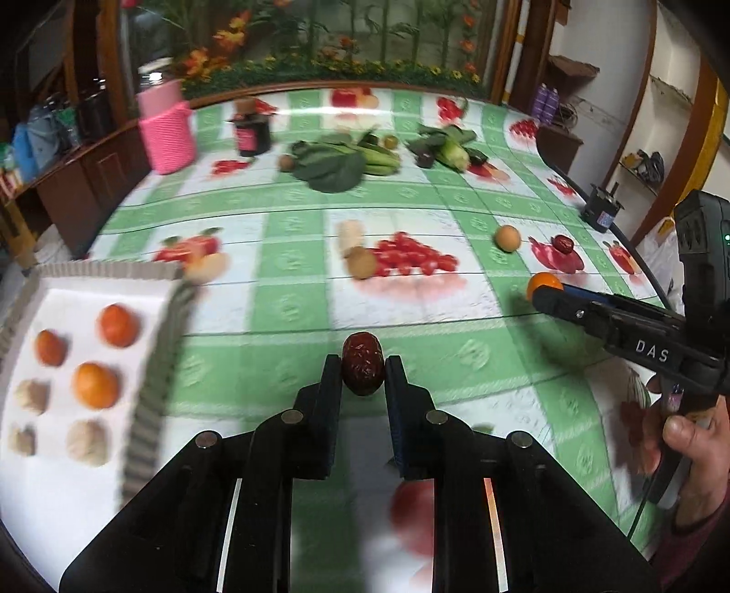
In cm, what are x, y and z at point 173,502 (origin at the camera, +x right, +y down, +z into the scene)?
(-4.5, 4.8, 4.2)

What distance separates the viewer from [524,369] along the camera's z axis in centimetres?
17.7

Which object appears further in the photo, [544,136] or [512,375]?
[544,136]

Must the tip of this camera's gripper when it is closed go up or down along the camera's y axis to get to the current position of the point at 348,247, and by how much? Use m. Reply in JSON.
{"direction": "up", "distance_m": 0.073}

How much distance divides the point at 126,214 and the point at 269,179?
208mm

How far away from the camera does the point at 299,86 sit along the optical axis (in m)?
0.872

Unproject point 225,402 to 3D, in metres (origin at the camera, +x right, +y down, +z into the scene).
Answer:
(-0.083, 0.063, 0.148)

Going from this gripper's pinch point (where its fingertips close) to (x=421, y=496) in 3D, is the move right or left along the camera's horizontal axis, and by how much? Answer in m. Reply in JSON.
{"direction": "right", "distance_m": 0.033}

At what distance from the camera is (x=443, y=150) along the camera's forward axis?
14.06 inches

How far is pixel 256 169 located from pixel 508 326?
347mm

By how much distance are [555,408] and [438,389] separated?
0.094 meters

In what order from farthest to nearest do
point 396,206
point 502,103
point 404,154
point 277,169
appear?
point 502,103, point 404,154, point 277,169, point 396,206

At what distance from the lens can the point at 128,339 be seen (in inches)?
5.83

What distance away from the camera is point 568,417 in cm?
15.1

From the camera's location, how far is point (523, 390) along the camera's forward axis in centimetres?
16.6

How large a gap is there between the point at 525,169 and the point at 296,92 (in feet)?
1.493

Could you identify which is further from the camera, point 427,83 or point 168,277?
point 427,83

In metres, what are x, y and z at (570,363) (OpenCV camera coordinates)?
(0.172, 0.054, 0.181)

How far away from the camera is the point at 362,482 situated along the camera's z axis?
0.414 feet

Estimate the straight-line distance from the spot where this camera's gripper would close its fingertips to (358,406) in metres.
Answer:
0.038

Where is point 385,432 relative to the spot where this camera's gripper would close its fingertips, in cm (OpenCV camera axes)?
(1.4, 4.1, 1.6)

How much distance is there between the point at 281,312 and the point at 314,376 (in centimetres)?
5.4

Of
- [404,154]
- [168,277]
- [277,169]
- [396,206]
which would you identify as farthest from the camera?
[404,154]

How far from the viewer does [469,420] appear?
0.153m

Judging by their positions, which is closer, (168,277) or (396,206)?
(168,277)

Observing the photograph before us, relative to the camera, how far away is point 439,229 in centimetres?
26.7

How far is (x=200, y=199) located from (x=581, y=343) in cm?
43.0
